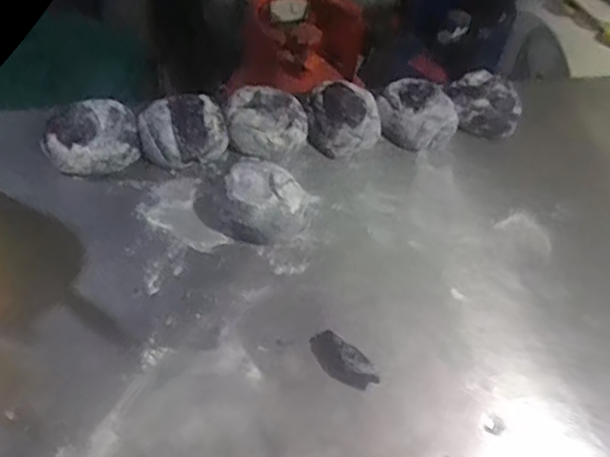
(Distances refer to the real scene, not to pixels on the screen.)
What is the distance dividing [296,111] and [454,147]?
0.770 feet

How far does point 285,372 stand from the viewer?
67.8 centimetres

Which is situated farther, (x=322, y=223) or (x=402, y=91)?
(x=402, y=91)

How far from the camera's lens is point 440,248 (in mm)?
810

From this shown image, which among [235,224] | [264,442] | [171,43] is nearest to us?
[264,442]

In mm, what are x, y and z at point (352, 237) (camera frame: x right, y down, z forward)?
(61, 12, 815)

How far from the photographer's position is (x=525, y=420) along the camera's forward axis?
66.3 cm

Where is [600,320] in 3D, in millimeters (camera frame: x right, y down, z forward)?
(361, 113, 768)

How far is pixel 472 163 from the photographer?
0.905 meters

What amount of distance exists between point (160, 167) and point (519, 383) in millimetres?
525

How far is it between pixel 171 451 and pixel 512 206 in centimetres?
54.8

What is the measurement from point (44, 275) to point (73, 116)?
0.231 metres

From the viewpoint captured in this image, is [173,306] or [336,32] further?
[336,32]

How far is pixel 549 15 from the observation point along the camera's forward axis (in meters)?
1.371

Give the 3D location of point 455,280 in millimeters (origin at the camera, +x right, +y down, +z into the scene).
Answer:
(184, 64, 769)

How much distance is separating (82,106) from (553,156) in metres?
0.707

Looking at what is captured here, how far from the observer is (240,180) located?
780 mm

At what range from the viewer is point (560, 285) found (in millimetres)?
797

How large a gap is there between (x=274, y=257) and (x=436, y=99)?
0.365 m

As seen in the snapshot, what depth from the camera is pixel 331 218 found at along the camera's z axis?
830 millimetres

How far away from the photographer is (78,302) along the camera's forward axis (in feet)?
2.314

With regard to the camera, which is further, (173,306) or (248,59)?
(248,59)

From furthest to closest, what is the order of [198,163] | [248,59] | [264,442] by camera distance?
[248,59]
[198,163]
[264,442]
